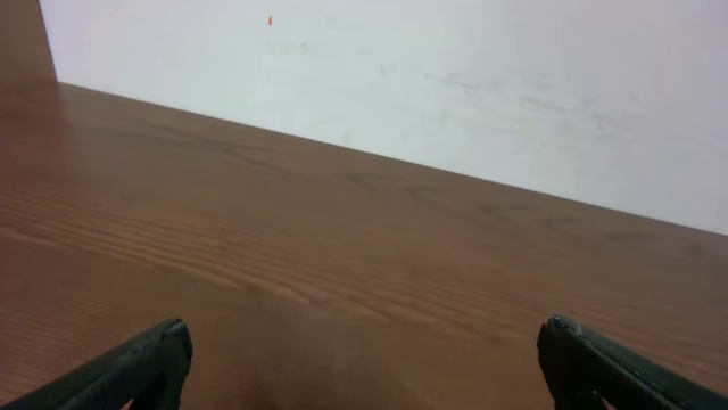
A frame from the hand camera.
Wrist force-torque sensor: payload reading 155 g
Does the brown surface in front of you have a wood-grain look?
Yes, it does.
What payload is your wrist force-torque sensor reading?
155 g
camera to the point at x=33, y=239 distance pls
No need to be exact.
319 mm
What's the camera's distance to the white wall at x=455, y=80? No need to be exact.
549 mm
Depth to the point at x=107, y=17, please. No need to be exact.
555 mm
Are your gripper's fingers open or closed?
They are open, with a wide gap between them.
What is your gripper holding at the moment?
My gripper isn't holding anything.
